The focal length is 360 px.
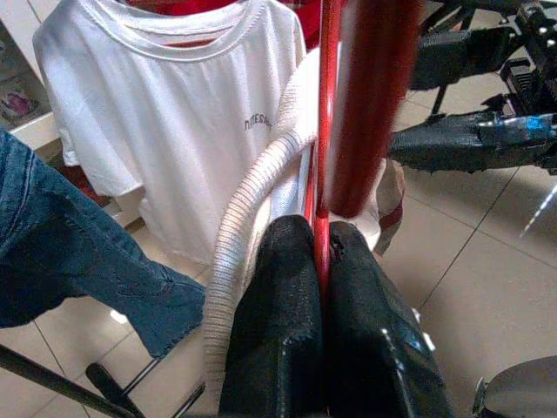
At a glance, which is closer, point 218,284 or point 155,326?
point 218,284

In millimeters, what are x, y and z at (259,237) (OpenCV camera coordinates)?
(-5, 7, 96)

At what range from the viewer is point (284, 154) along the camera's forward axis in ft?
0.338

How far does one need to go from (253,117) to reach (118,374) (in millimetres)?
756

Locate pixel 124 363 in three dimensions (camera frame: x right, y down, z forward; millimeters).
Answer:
(-404, 398, 912)

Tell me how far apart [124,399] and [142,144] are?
637 millimetres

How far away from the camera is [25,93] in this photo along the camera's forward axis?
2.772 feet

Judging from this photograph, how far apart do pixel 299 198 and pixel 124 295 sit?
1.633 ft

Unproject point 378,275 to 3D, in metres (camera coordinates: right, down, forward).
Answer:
(0.020, 0.013, 0.070)

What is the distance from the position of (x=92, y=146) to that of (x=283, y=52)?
326 millimetres

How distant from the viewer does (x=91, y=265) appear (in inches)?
18.31

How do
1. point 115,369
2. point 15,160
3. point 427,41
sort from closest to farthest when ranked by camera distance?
point 427,41 → point 15,160 → point 115,369

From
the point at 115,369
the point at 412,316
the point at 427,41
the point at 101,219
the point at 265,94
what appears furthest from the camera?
the point at 115,369

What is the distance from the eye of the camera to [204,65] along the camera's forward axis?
0.492m

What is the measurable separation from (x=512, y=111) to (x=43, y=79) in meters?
0.547

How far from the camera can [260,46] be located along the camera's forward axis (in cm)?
48.7

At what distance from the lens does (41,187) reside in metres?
0.316

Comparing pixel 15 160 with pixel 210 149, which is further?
pixel 210 149

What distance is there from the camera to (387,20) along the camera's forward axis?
0.192 feet

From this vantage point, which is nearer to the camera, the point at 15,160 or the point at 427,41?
the point at 427,41

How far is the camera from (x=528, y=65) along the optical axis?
0.591 ft

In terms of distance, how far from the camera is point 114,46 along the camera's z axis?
1.489ft

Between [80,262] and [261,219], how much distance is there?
0.447 m
